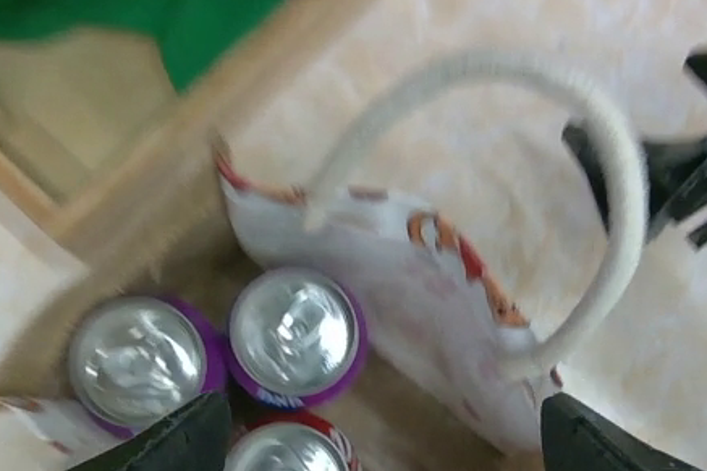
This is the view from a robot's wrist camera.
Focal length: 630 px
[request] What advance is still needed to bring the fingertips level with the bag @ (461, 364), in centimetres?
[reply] 11.2 centimetres
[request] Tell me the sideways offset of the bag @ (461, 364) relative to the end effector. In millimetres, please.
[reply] right 38 millimetres
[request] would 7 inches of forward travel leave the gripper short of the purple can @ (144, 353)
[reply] nope
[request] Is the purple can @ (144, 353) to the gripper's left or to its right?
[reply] left
